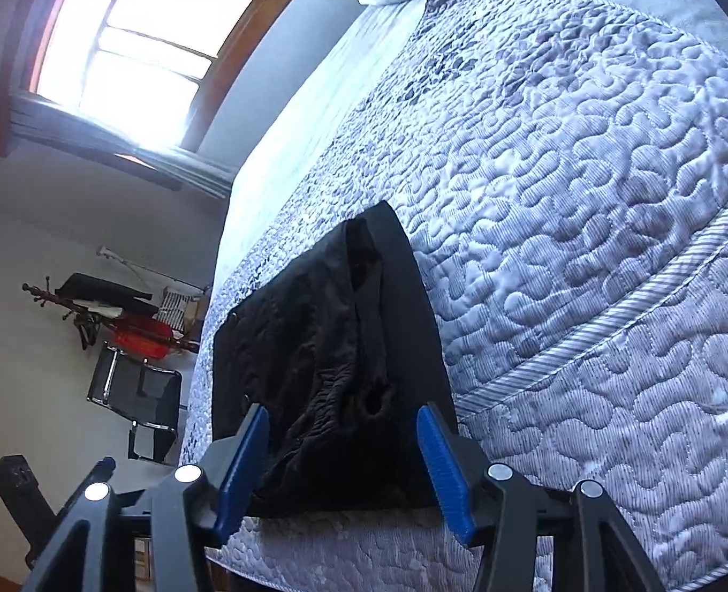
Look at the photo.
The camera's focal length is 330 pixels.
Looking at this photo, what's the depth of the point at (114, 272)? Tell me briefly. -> The camera is separated from the point at (114, 272) by 2315 mm.
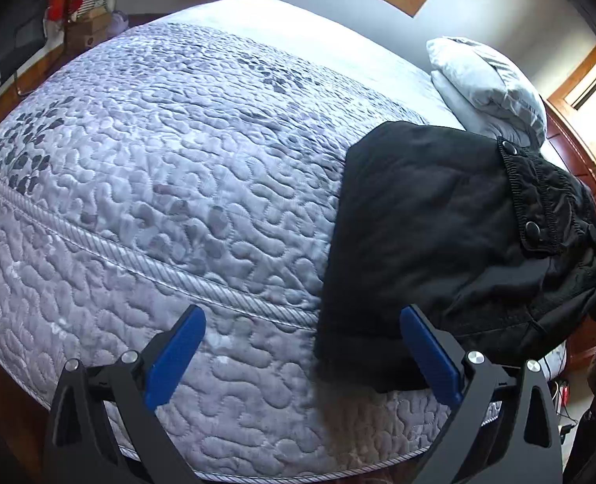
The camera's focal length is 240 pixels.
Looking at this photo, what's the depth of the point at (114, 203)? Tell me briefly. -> The camera is separated from the point at (114, 203) by 170 mm.
